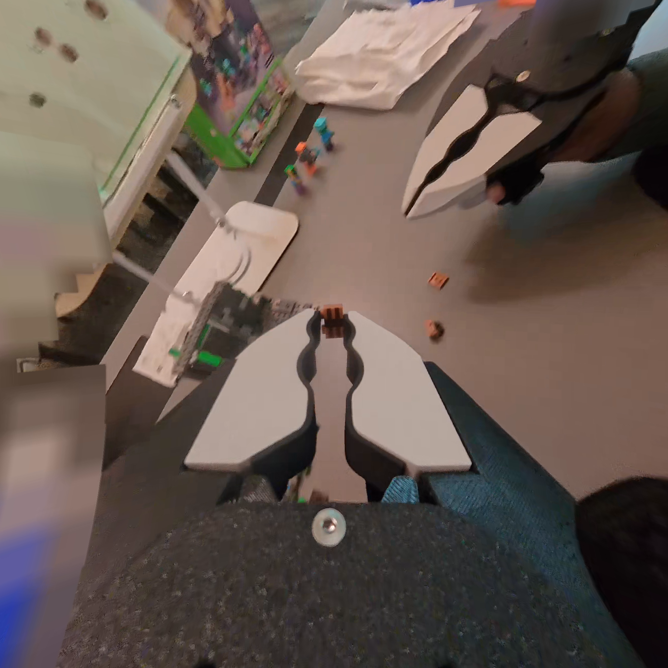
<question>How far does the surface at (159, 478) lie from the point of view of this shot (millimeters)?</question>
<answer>Roughly 60 millimeters</answer>
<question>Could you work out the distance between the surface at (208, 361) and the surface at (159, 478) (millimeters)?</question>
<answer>Roughly 245 millimeters</answer>
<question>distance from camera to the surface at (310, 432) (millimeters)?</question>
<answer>Roughly 73 millimeters</answer>
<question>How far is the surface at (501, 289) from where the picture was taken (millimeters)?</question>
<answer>Roughly 273 millimeters</answer>
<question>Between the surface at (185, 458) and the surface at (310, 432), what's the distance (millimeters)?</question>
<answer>Roughly 29 millimeters</answer>
